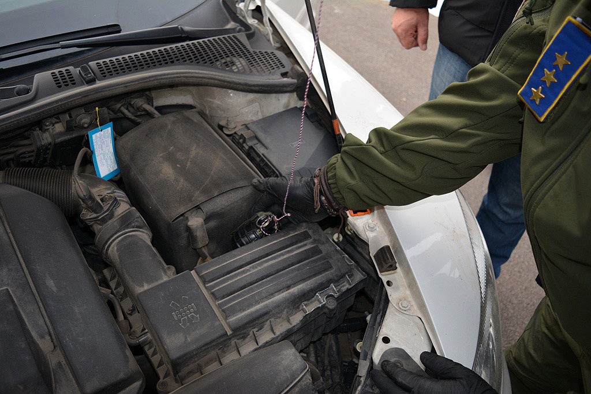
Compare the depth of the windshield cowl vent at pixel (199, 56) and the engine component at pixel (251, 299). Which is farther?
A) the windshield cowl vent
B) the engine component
A

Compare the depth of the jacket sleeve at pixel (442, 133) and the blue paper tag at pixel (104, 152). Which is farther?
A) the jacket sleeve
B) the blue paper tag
B

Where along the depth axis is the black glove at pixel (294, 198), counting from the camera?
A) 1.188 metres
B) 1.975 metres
A

